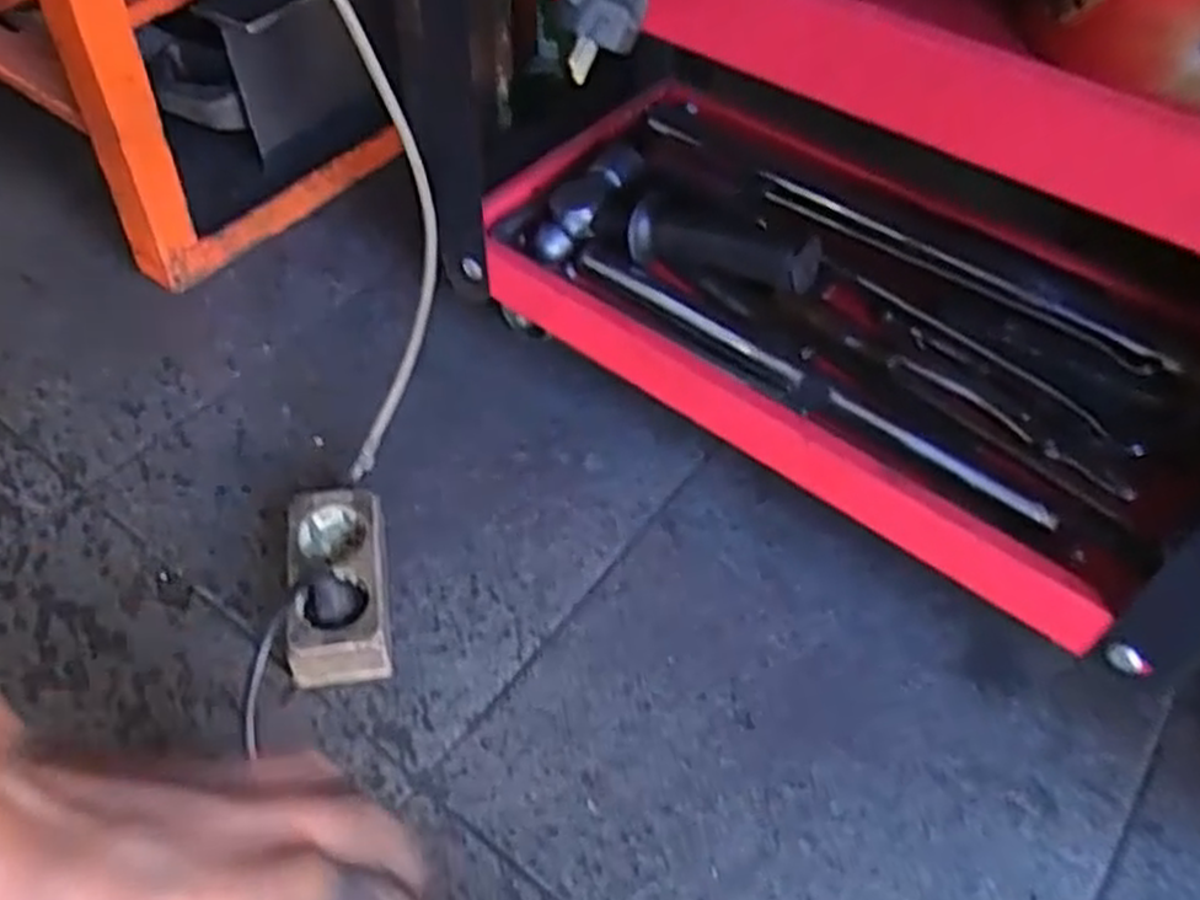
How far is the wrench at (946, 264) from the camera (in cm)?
65.1
